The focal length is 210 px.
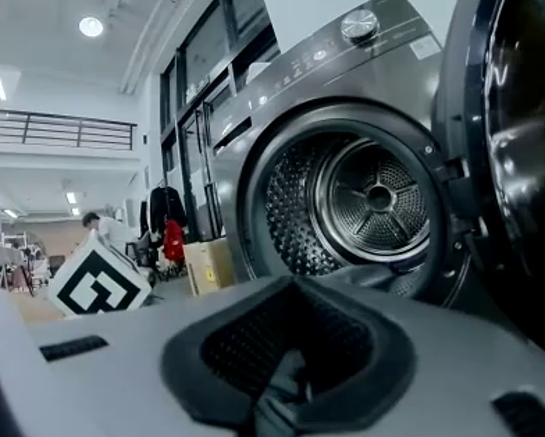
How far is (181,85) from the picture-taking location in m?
3.40

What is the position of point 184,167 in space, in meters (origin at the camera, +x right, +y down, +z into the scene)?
(-1.492, -0.803, 3.324)

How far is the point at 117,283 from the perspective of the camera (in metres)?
0.15

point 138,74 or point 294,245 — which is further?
point 138,74

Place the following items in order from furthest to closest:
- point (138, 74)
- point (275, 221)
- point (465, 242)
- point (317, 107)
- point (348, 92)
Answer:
point (138, 74) → point (275, 221) → point (317, 107) → point (348, 92) → point (465, 242)

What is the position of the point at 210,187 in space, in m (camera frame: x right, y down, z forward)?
(-0.846, -0.406, 2.793)

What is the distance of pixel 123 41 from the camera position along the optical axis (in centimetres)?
317.9

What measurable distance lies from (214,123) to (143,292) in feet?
1.72

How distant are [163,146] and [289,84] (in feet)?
14.56

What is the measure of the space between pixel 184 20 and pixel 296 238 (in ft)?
15.27

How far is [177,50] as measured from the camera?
3407 millimetres

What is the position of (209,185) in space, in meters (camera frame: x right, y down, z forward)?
(-0.871, -0.427, 2.806)

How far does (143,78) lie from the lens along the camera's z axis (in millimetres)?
4207

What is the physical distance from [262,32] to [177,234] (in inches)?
114.22

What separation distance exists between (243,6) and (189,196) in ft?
10.39

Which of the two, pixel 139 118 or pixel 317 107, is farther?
pixel 139 118

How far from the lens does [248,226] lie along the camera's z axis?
0.52m

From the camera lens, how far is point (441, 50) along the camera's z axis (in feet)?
0.59

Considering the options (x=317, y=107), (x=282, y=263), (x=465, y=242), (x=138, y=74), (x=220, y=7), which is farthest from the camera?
(x=138, y=74)

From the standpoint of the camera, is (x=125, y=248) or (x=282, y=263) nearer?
(x=282, y=263)

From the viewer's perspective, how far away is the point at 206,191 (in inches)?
112.18

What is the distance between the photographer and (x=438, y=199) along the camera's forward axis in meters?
0.24

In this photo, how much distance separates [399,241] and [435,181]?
532 mm
